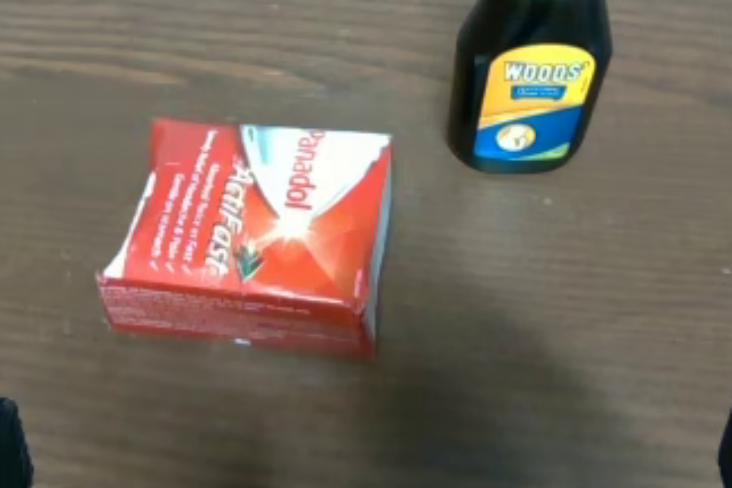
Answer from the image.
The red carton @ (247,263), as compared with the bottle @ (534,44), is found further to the left in the image.
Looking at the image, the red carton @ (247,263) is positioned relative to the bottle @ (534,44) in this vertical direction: down.
